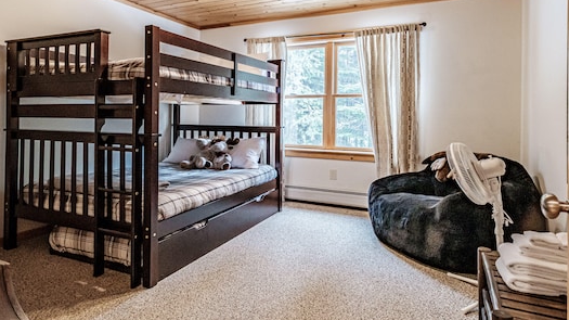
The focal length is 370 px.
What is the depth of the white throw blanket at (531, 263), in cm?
142.3
